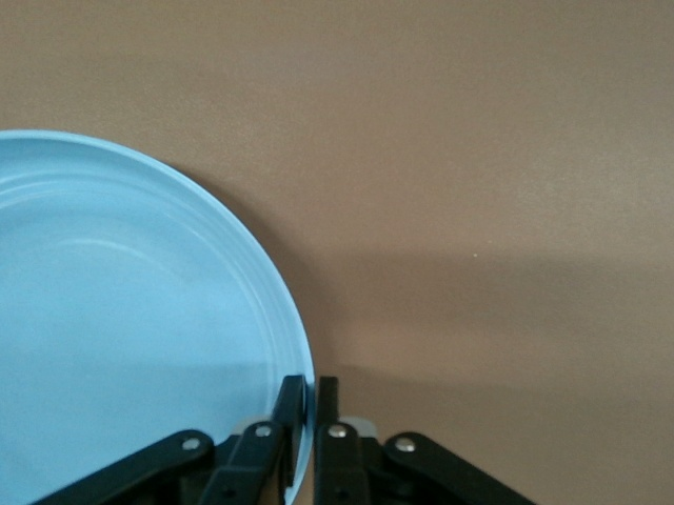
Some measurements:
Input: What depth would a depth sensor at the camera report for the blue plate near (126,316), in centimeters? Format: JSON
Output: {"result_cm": 16.9}
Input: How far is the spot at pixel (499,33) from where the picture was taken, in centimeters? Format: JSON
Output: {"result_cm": 16.2}
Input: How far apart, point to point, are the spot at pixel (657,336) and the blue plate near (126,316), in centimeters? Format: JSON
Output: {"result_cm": 22.7}
